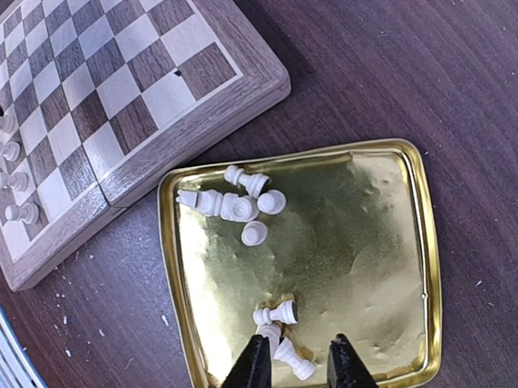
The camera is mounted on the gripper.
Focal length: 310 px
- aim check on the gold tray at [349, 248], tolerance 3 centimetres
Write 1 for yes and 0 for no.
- 0
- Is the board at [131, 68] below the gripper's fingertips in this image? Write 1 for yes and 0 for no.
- 0
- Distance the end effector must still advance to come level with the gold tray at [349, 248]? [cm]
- 10.1 centimetres
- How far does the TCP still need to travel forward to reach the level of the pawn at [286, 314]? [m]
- 0.071 metres
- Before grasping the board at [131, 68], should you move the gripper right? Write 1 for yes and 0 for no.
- 0
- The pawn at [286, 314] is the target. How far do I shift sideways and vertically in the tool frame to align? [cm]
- left by 0.7 centimetres, then down by 6.1 centimetres
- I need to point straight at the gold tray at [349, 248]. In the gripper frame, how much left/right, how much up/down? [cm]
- right by 3.4 centimetres, then down by 3.1 centimetres
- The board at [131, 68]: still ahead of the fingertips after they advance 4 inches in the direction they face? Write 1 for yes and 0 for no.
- 1
